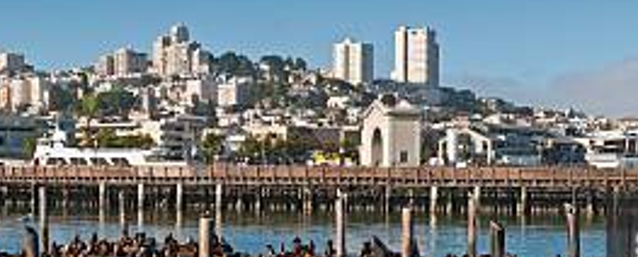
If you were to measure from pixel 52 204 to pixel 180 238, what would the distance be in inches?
794

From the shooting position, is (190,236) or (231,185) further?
(231,185)

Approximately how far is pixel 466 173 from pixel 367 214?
559 cm

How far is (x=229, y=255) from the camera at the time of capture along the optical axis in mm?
37135

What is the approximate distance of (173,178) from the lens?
224 feet

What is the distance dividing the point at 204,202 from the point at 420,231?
671 inches

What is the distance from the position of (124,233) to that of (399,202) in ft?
81.3

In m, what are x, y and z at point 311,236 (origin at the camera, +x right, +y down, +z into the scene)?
(-0.27, 4.21, 54.12)

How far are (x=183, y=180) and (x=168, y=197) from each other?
10.8 feet

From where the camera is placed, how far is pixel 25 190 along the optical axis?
73699 mm

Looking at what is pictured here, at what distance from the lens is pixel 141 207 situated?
6689cm

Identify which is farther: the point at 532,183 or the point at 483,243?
the point at 532,183

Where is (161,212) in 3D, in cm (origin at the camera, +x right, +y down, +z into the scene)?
(-752, 403, 6754)

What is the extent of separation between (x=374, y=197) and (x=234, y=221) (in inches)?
338

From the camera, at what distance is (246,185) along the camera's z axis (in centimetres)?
6788

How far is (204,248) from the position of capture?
91.2ft

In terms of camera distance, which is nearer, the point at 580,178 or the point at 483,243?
the point at 483,243

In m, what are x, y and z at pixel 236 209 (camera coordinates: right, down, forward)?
(-4.02, 4.00, 68.73)

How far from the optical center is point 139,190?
6603 cm

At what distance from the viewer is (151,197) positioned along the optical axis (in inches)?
2822

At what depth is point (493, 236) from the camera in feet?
86.8
